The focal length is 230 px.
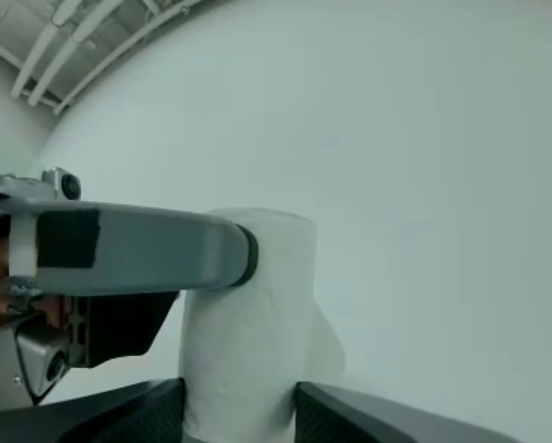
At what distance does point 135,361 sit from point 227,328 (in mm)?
229

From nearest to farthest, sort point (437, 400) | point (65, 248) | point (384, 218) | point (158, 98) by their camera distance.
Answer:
point (65, 248) < point (437, 400) < point (384, 218) < point (158, 98)

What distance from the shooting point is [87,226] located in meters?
0.058

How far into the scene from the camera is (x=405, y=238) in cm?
19.0

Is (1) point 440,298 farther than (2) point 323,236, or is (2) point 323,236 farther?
(2) point 323,236

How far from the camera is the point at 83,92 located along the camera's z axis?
1.354m

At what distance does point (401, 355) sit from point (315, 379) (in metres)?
0.071

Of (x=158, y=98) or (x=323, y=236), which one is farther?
(x=158, y=98)

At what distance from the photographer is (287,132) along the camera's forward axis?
0.288 metres

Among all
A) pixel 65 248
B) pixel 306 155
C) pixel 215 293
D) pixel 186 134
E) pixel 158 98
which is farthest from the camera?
pixel 158 98

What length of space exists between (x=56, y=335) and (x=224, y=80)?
0.468 metres

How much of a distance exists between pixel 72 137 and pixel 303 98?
112.3cm

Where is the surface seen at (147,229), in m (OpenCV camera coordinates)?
(-0.043, 0.001, 0.069)

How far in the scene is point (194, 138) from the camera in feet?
1.154

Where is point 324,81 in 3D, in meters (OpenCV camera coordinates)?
(0.072, -0.200, 0.315)

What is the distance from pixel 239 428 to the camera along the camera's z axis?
0.072 meters

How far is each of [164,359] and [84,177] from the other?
56.0 cm

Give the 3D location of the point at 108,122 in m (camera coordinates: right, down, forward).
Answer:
(-0.511, -0.342, 0.605)

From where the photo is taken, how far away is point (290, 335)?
0.088 meters

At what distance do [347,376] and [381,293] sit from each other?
0.239 feet

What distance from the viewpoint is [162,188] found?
0.324 metres

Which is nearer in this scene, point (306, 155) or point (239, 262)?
point (239, 262)

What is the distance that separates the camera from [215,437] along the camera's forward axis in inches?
2.74
